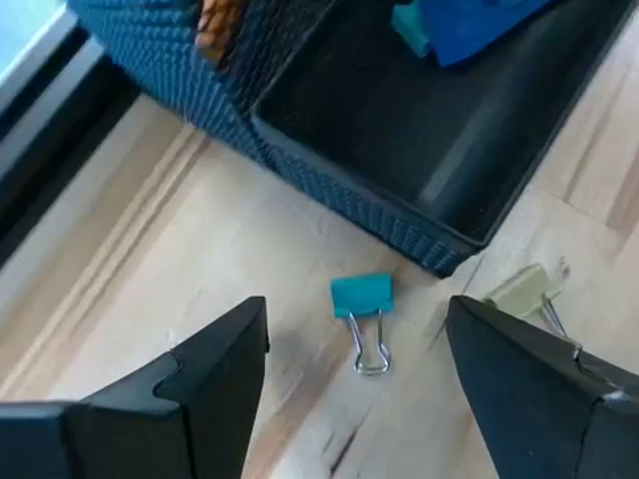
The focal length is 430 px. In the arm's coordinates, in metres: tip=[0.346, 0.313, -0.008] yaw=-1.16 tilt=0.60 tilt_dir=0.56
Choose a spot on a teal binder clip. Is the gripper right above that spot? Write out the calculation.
Teal binder clip: at (362, 313)
Going straight down, the gripper lands at: (367, 318)
Gap right in the image ≈ -0.001 m
Gap up in the image ≈ 0.000 m
Image right, in the arm's axes = (cos(yaw), sin(yaw)) = (cos(-1.16), sin(-1.16)) = (0.399, -0.917)
Image up, in the arm's axes = (-sin(yaw), cos(yaw)) = (0.917, 0.399)
Move = gap right · image right + gap up · image up = -0.001 · (0.399, -0.917) + 0.000 · (0.917, 0.399) = (0.000, 0.001) m
Goal = tip + move = (0.346, 0.313) + (0.000, 0.001) = (0.346, 0.314) m
Distance to move = √(0.000² + 0.001²) = 0.001 m
Lined up (within 0.02 m)? 0.001 < 0.02, so yes
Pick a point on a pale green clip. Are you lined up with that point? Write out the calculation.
Pale green clip: at (531, 289)
Going straight down, the gripper lands at: (367, 318)
Gap right in the image ≈ 0.042 m
Gap up in the image ≈ 0.007 m
Image right, in the arm's axes = (cos(yaw), sin(yaw)) = (cos(-1.16), sin(-1.16)) = (0.399, -0.917)
Image up, in the arm's axes = (-sin(yaw), cos(yaw)) = (0.917, 0.399)
Move = gap right · image right + gap up · image up = 0.042 · (0.399, -0.917) + 0.007 · (0.917, 0.399) = (0.023, -0.036) m
Goal = tip + move = (0.346, 0.313) + (0.023, -0.036) = (0.369, 0.277) m
Distance to move = √(0.023² + (-0.036)²) = 0.043 m
Lined up (within 0.02 m)? 0.043 ≥ 0.02, so no
